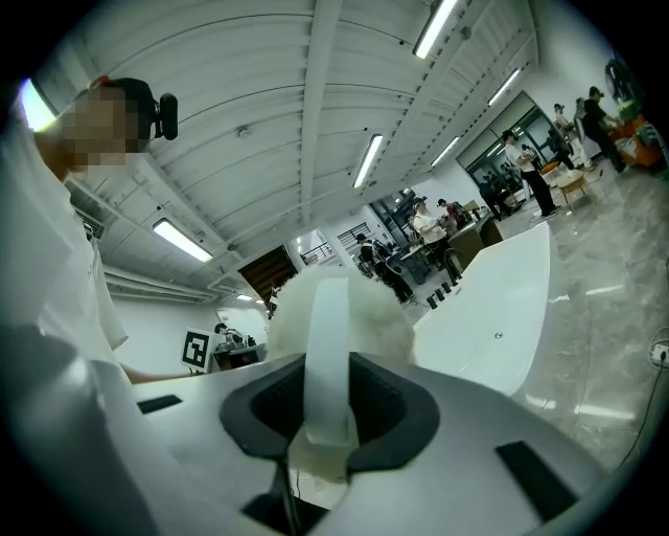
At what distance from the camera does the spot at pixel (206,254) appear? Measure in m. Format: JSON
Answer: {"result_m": 2.003}
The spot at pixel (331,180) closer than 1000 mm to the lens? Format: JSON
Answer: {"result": false}
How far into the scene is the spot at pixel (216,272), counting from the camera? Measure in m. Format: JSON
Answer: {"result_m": 3.024}
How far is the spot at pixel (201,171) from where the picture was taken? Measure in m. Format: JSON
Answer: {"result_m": 1.242}
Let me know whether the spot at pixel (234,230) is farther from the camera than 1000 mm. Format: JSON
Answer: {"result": true}
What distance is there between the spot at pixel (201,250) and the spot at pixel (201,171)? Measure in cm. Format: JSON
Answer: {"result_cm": 109.7}
